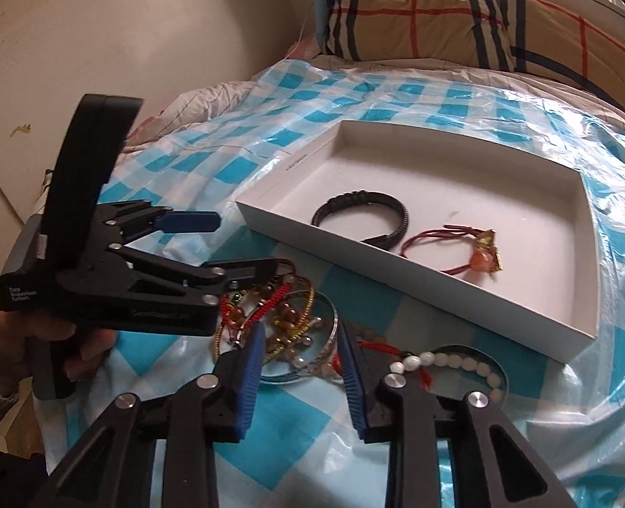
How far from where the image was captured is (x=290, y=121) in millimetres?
448

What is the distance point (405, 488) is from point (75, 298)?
0.432 ft

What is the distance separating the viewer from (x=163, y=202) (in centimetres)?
33.1

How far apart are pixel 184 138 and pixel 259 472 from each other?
596 mm

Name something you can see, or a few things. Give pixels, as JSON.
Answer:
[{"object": "bangle", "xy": [326, 320]}]

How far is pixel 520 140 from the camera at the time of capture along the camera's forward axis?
284 mm

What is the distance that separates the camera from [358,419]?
0.070 meters

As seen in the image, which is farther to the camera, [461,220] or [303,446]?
[461,220]

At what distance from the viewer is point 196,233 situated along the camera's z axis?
0.857ft

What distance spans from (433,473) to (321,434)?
9.5 cm

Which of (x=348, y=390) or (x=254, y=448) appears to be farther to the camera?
(x=254, y=448)

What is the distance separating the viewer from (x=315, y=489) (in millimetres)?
95

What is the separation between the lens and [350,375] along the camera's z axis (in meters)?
0.088

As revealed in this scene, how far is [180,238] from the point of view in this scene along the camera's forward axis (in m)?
0.255

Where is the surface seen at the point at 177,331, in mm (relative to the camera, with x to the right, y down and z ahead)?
(-62, 35, 112)

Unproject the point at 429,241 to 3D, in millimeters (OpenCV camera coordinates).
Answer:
(91, -10, 201)

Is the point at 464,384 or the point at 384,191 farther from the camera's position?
the point at 384,191
